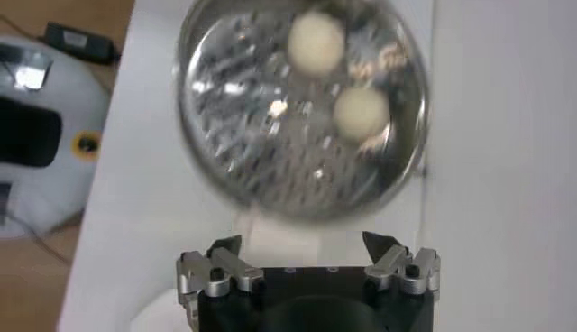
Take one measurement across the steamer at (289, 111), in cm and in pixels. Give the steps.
True size ≈ 29.9 cm
Edge pixels: (179, 111), (427, 111)
Size in pixels = 427 − 179 = 248 px
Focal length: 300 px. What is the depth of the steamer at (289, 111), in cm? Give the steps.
Depth = focal length × true size / size in pixels = 300 × 29.9 / 248 = 36.2 cm
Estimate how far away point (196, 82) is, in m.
0.347
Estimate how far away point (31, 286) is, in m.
0.996
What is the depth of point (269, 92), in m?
0.379
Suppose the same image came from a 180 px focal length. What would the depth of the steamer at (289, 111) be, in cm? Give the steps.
Depth = focal length × true size / size in pixels = 180 × 29.9 / 248 = 21.7 cm
